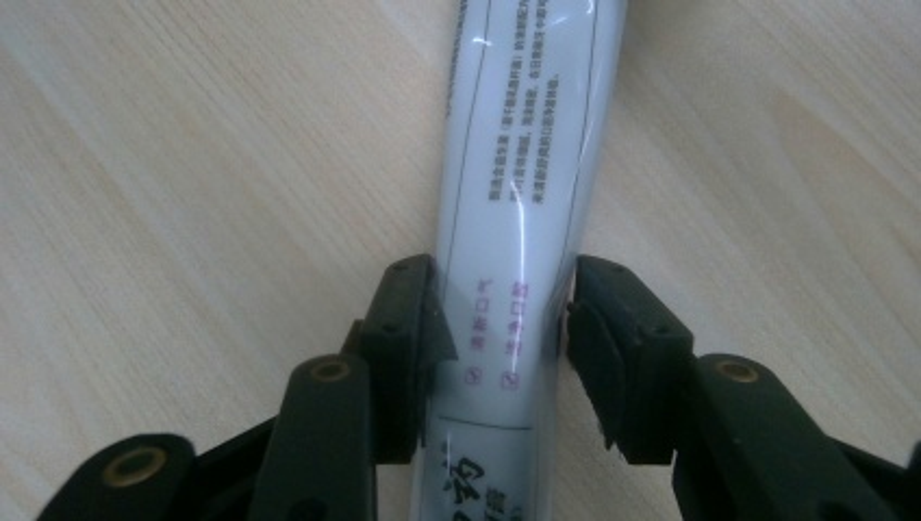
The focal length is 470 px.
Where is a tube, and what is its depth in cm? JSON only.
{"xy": [535, 48], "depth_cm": 8.8}
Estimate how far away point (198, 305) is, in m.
0.120
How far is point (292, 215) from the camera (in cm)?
12.2
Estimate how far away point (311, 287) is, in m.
0.121
